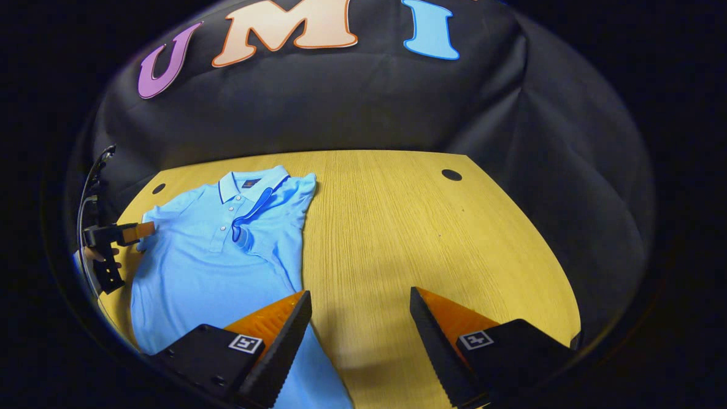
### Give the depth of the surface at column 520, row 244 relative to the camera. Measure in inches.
11.3 in

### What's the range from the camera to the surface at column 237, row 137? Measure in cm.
42.9 cm

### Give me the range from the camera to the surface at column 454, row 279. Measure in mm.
239 mm

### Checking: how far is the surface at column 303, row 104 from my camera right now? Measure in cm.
40.7 cm

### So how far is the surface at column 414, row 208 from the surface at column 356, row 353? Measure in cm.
28.6 cm

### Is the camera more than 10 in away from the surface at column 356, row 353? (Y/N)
N

